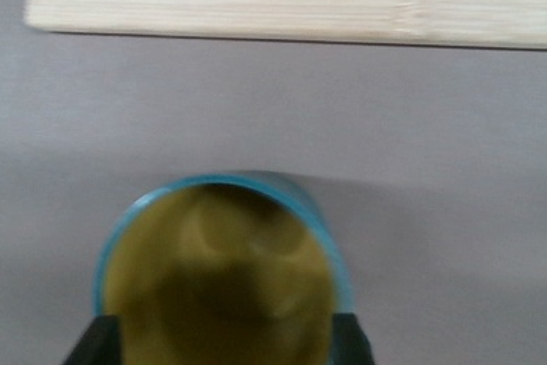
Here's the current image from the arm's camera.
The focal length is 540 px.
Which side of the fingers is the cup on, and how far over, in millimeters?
5 mm left
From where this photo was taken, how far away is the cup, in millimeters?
approximately 248 mm
